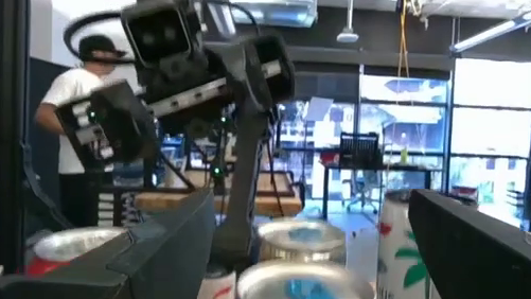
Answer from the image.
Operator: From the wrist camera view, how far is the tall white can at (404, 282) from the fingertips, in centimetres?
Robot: about 11.2 centimetres
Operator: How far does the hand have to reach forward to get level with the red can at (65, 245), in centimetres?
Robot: about 6.1 centimetres
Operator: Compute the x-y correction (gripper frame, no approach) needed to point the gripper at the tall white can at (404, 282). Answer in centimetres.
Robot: right 5.4 centimetres and down 8.1 centimetres
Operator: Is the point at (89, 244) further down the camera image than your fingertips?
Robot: yes
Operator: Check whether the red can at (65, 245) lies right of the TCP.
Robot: no
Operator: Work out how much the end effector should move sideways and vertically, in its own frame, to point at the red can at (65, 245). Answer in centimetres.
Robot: left 13.4 centimetres and down 6.2 centimetres
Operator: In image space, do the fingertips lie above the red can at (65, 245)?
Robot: yes
